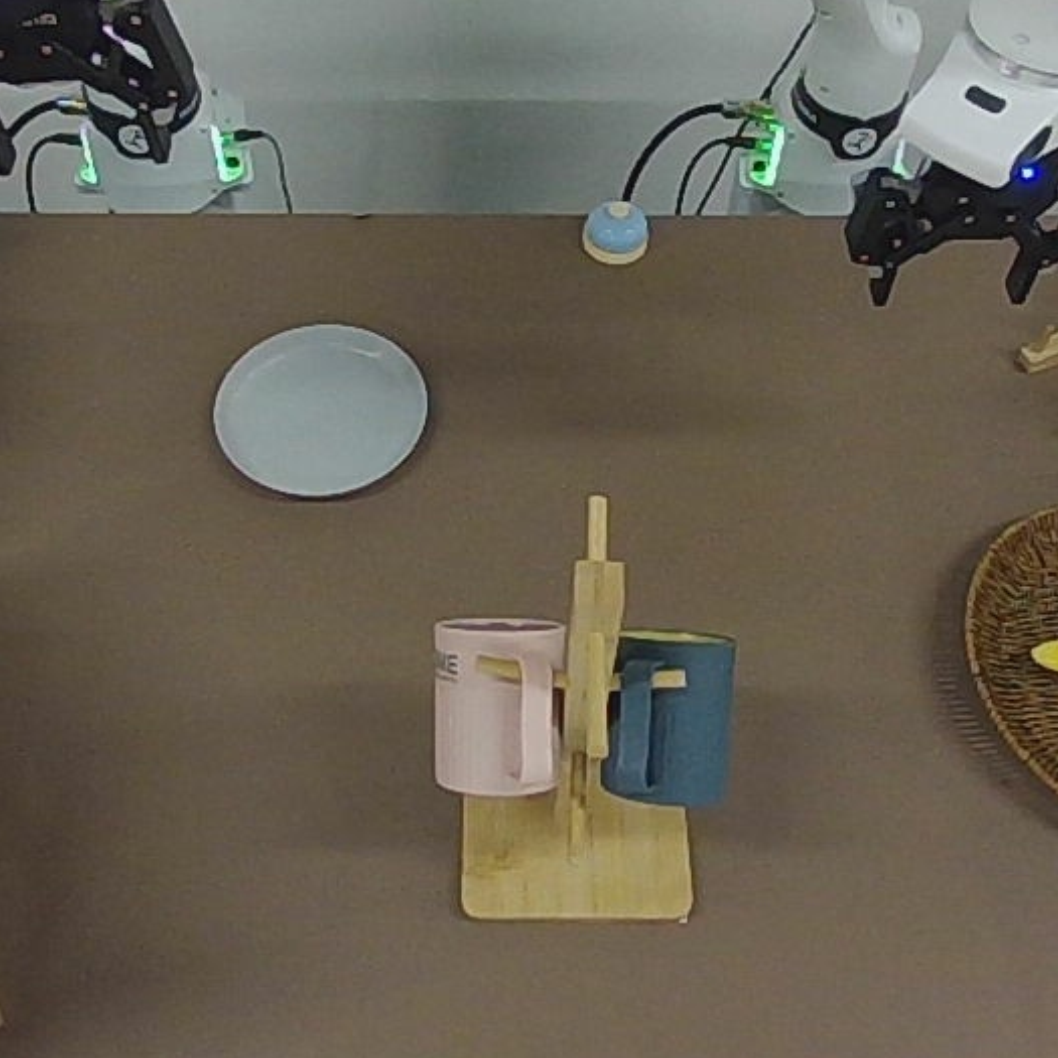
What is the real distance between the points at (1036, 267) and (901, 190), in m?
0.120
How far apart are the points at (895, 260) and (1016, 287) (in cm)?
9.6
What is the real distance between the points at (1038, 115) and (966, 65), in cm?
4.8
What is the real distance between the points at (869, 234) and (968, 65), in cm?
13.4
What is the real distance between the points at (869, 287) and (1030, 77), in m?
0.200
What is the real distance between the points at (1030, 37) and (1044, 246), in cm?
18.9
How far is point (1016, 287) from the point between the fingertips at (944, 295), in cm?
4.6
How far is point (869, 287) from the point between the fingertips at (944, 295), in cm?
5.9
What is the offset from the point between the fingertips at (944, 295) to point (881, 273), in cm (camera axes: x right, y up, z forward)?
-5.1, 1.1, -2.8
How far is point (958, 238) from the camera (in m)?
0.777
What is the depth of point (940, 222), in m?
0.766
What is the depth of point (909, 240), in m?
0.781
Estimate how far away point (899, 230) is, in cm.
79.8
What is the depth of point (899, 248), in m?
0.785
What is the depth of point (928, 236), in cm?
77.0
